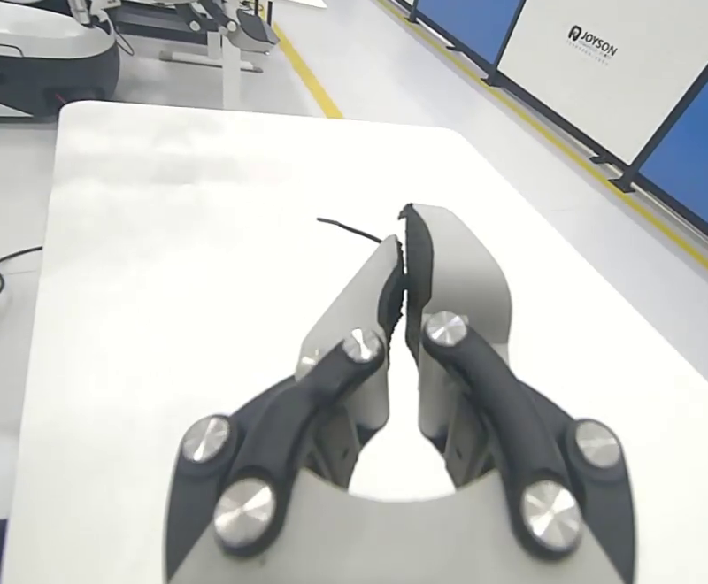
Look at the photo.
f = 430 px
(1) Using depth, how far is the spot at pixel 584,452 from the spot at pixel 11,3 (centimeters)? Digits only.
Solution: 193.7
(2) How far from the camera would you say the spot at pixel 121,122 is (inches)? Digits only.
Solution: 19.0
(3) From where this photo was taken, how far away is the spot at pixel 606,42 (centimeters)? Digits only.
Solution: 197.1
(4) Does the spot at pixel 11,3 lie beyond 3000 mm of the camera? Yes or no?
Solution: no
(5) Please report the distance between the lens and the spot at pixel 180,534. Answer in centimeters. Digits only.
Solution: 7.1
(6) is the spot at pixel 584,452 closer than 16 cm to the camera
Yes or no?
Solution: yes
